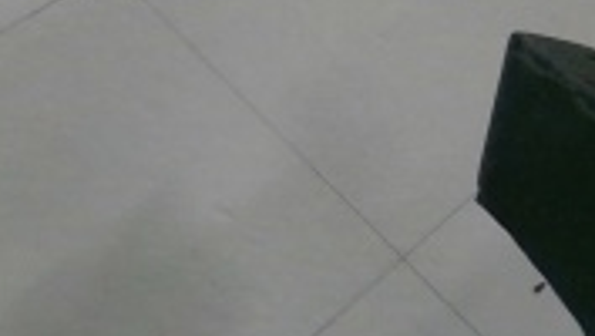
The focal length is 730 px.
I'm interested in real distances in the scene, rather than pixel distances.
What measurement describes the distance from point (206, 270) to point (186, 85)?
4.1cm

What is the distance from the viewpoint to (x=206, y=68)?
0.157 m

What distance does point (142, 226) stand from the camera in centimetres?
13.9

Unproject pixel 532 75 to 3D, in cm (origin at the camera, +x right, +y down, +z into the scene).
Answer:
(2.7, -1.1, 9.0)

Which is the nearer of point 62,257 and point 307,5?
point 62,257

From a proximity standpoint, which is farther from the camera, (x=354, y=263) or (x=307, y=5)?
(x=307, y=5)

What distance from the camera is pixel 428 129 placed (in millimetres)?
160

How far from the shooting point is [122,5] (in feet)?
0.530

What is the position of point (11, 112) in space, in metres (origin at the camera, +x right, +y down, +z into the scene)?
(-0.059, -0.011, 0.145)

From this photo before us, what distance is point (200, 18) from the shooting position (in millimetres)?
163

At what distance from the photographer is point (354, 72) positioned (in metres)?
0.163

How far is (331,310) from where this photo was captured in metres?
0.138

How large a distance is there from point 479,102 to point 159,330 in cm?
8.4

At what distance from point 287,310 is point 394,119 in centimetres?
4.8

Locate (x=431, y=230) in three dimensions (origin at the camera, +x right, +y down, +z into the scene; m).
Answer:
(0.025, 0.012, 0.149)

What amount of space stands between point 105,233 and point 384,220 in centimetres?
5.4

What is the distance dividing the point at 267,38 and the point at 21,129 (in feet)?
0.189

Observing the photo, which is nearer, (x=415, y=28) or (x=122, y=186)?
(x=122, y=186)

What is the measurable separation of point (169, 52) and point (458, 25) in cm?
6.6

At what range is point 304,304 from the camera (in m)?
0.138

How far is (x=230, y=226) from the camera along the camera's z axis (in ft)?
0.465
